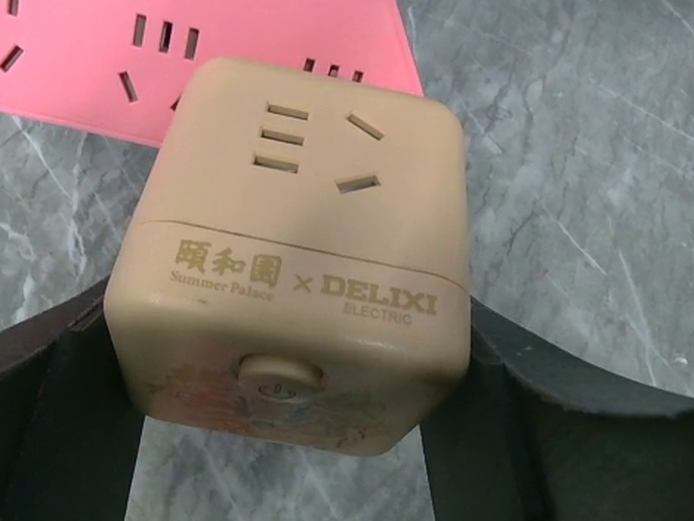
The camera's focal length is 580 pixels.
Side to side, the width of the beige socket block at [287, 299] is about 57 mm.
